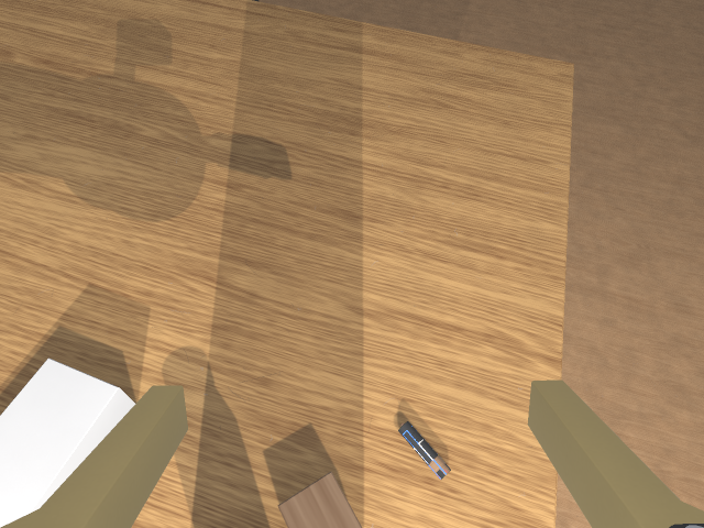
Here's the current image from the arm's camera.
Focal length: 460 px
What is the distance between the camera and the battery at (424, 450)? Its depth is about 12.8 in.
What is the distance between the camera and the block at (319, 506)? Its depth is about 10.9 in.
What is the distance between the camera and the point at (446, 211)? Its depth is about 18.7 in.
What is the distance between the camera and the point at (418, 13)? Its depth is about 98.2 in.
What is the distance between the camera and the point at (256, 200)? Its depth is about 18.7 in.
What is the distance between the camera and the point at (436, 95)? Its depth is about 23.5 in.
